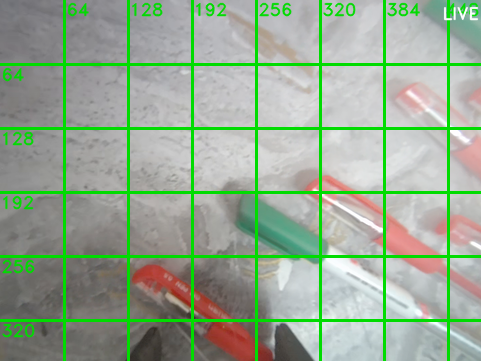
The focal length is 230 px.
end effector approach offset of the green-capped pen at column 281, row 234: 0.017 m.
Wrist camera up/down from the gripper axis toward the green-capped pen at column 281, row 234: Up.
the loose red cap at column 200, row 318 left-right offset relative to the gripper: 0.006 m to the left.
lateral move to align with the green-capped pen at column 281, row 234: 0.028 m to the right.
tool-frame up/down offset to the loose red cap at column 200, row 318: 0.008 m up.
